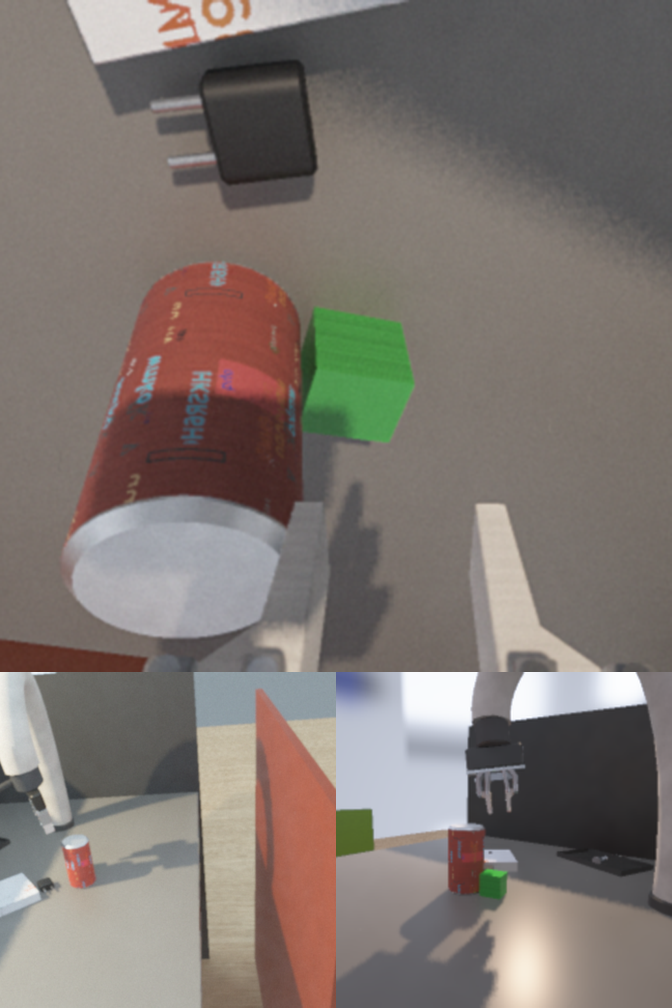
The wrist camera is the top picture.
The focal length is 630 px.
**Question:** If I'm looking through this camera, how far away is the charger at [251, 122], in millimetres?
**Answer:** About 203 mm.

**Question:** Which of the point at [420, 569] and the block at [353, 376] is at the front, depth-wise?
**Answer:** The block at [353, 376].

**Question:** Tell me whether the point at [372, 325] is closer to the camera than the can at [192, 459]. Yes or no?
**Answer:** No.

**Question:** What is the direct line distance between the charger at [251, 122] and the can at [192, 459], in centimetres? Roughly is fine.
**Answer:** About 11 cm.

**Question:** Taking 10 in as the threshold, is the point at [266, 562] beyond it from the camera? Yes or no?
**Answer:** No.

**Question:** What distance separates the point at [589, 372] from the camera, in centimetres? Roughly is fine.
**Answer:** About 31 cm.

